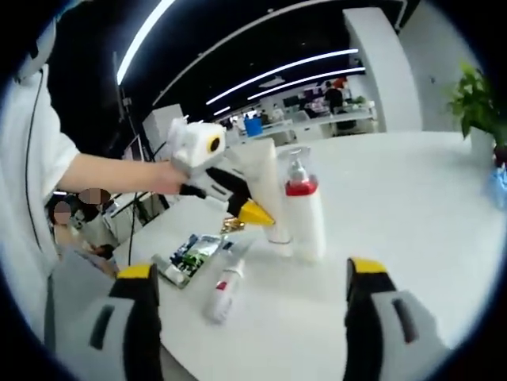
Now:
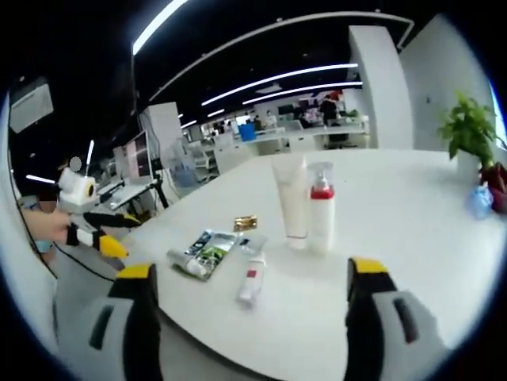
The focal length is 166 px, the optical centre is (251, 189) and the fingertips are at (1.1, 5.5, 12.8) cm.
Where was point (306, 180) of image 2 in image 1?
[278, 173]
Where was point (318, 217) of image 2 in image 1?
[300, 217]
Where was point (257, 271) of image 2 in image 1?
[228, 283]
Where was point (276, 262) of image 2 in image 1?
[257, 271]
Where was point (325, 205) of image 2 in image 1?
[306, 203]
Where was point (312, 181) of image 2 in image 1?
[286, 173]
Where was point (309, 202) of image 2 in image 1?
[286, 200]
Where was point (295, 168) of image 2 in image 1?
[262, 160]
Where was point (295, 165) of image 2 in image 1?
[263, 156]
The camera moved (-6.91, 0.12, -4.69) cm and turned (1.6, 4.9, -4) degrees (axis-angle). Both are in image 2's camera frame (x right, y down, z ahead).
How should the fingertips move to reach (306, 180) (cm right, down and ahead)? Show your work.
Match in image 1: (278, 173)
Lens distortion: small
Corrected for the turn = (278, 173) rotated by (-1.6, -4.9, 4) degrees = (264, 179)
Shift in x = 264 − 306 = -42 px
Pixels from centre = 264 − 251 = 13 px
Depth = (focal length × move right − pixels from centre × move ahead) ÷ shift = (166 × (-6.91) − 13 × (-4.69)) ÷ (-42) = (-1147.06 − (-60.97)) ÷ (-42) = -1086.09 ÷ (-42) = 25.9 cm
Right of the camera ≈ 8.9 cm
Down from the camera ≈ -1.5 cm
Offset = (right, down, depth) − fingertips = (8.9, -1.5, 25.9) − (1.1, 5.5, 12.8) = (7.8, -7.0, 13.1) cm
Between the fingers? no
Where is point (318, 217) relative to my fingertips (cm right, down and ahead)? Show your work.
Match in image 1: (300, 217)
Lens distortion: too large to triangulate
Estimated depth ≈ 25.0 cm
Right of the camera ≈ 10.9 cm
Down from the camera ≈ 4.4 cm
Offset = (right, down, depth) − fingertips = (10.9, 4.4, 25.0) − (1.1, 5.5, 12.8) = (9.8, -1.1, 12.2) cm
Between the fingers? no
